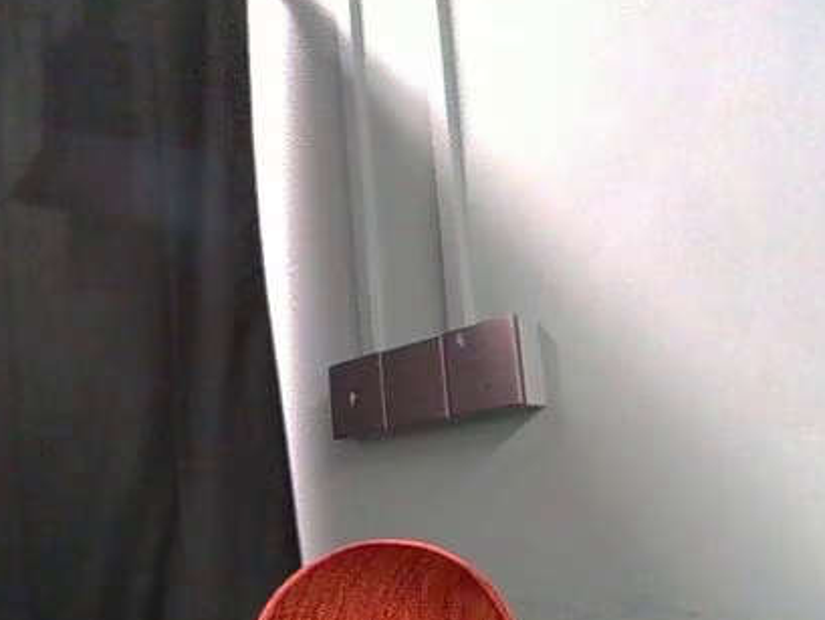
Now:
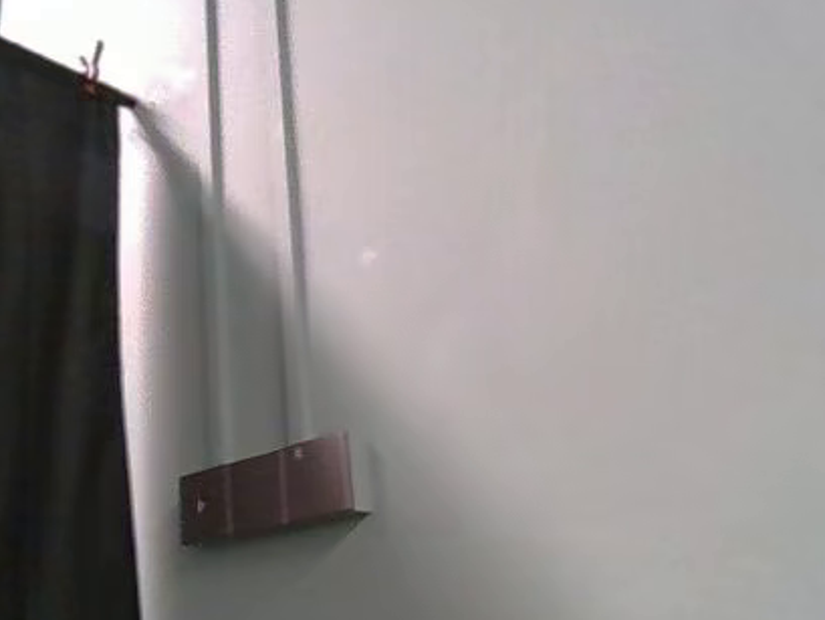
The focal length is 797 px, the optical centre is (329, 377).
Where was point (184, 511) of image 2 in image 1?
[335, 404]
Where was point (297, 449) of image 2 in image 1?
[459, 335]
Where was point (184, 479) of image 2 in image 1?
[334, 369]
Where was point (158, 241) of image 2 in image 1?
[295, 107]
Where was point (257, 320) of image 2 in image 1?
[408, 191]
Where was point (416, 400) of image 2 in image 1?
[599, 279]
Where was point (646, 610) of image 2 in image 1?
out of view
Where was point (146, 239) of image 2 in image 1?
[282, 106]
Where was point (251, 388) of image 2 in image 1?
[404, 268]
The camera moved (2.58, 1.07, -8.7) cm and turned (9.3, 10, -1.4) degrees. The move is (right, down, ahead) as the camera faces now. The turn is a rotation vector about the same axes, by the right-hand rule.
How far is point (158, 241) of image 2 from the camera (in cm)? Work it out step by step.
In image 1: (295, 107)
Lens distortion: small
Corrected for the turn = (295, 107) rotated by (-9.3, -10, 1.4) degrees = (162, 238)
Parallax in x = 162 - 158 = 4 px, too small to triangulate
Depth by eye ~ 116.1 cm
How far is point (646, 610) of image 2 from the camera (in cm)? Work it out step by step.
In image 1: out of view, so can't triangulate
Depth by eye ~ 67.6 cm
